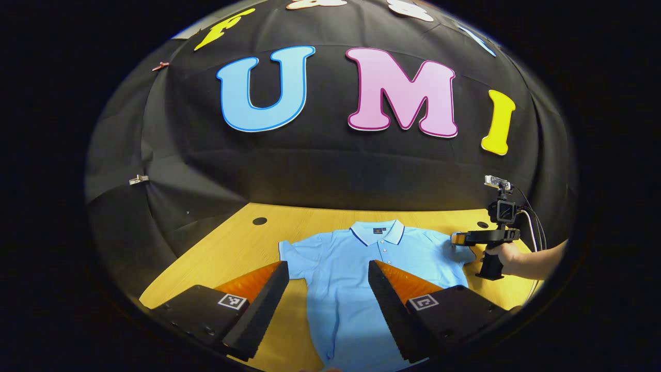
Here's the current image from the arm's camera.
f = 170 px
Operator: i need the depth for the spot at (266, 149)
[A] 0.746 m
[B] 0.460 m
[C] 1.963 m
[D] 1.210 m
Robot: [B] 0.460 m
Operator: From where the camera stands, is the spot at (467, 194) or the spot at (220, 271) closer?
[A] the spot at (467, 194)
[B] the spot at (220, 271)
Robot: [B] the spot at (220, 271)
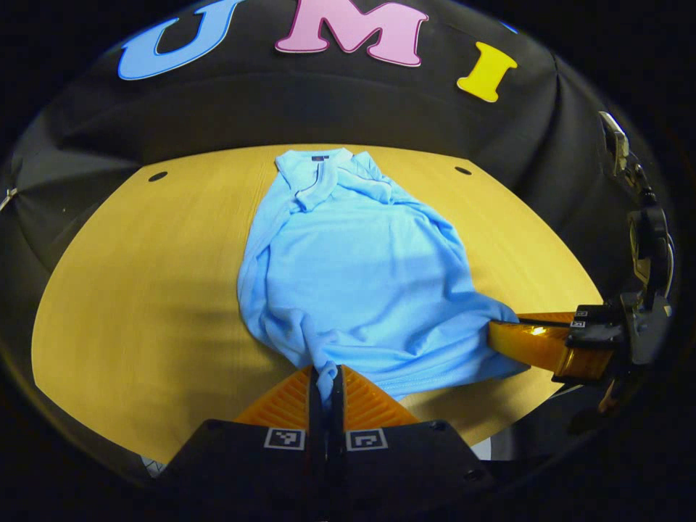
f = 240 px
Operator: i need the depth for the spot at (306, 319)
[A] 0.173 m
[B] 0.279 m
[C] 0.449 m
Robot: [A] 0.173 m
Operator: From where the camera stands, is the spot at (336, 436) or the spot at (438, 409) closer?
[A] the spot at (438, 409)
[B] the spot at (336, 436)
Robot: [B] the spot at (336, 436)
